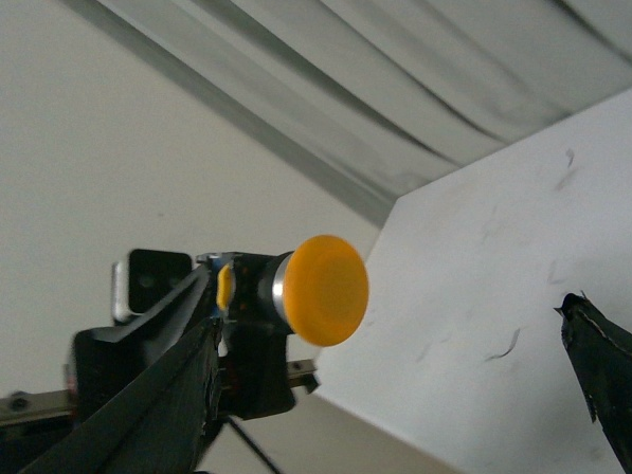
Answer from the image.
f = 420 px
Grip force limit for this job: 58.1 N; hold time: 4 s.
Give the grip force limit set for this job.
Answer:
58.1 N
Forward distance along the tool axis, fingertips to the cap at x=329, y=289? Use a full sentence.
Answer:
The remaining forward travel before the fingers are even with the cap at x=329, y=289 is 36 millimetres.
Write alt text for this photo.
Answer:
A dark object with a round orange end is held by a black mechanical part near a pale, scuffed surface.
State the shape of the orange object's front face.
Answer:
Round, like a disc
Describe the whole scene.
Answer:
A tilted view shows a pale, mostly bare surface with a few dark scuffs or marks on it. On the left, a dark mechanical part holds a dark object with a silvery band and a rounded orange end, and another dark tip shows at the right edge. Grey folded material, like a curtain, hangs in the background.
